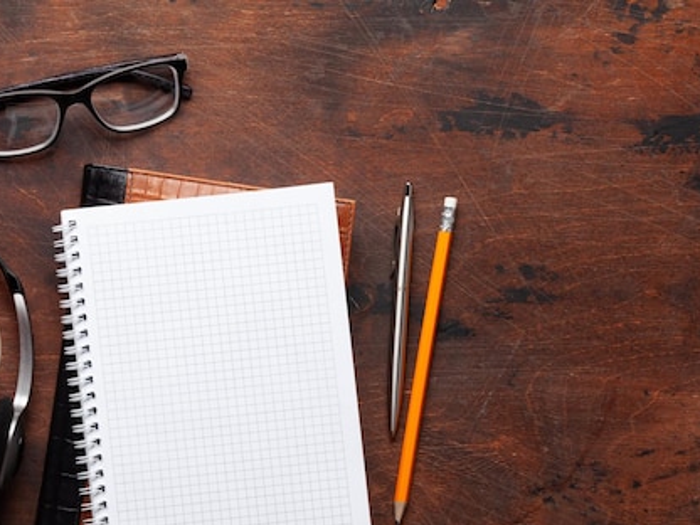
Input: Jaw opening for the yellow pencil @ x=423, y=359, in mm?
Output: 7mm
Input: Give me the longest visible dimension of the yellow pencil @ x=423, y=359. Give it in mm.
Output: 184mm
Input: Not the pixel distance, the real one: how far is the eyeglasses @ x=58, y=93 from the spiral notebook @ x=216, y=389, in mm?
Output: 184mm
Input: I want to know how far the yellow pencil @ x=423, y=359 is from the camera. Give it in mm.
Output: 871mm
